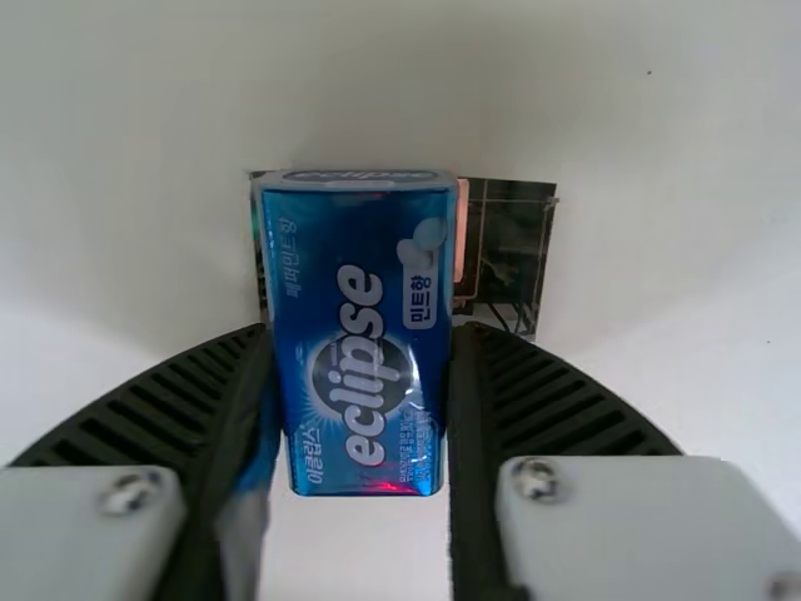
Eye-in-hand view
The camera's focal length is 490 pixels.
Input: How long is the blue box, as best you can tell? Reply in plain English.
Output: It measures roughly 7.6 centimeters.
